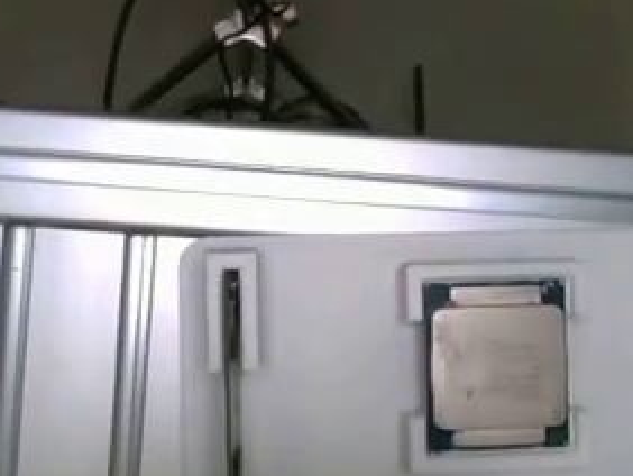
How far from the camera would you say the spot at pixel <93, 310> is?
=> It's roughly 28.8 cm from the lens.
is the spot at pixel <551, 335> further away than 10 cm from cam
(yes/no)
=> yes
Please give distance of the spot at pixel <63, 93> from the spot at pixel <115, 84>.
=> About 6.7 cm, straight-line.
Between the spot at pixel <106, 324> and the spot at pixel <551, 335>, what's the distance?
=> It comes to 14.2 cm.
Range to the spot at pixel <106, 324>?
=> 28.8 cm from the camera.
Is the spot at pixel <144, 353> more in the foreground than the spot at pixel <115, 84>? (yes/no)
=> yes
